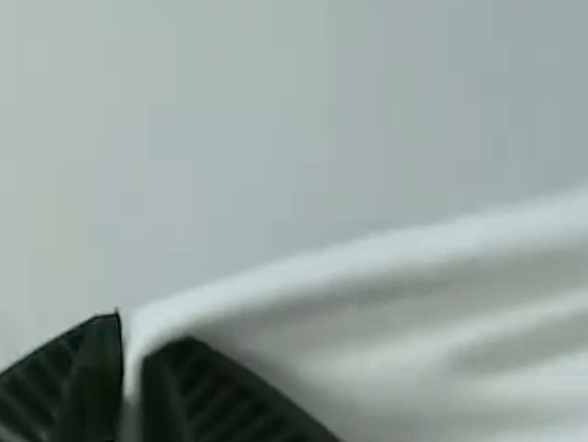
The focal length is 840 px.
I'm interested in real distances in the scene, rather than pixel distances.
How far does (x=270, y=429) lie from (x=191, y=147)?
528mm

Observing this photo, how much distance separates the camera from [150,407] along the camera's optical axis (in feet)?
0.401

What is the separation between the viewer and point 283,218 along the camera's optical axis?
623mm

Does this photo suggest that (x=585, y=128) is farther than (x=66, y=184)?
No

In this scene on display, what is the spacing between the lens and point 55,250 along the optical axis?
655 mm

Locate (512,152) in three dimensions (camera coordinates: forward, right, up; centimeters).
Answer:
(58.1, 14.1, 4.5)

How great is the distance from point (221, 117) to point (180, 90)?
0.118 feet

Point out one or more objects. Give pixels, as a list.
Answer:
- white shirt (515, 341)

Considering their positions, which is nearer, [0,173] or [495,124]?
[495,124]

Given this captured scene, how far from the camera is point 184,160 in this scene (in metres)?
0.624

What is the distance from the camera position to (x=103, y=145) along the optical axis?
629 mm

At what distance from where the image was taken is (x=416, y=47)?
23.06 inches

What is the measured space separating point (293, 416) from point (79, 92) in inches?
21.75

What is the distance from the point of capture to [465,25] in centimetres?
58.0

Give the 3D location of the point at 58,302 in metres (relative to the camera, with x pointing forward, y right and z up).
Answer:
(0.665, -0.189, -0.066)

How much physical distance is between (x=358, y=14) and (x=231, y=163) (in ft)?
0.453

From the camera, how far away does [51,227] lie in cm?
65.0
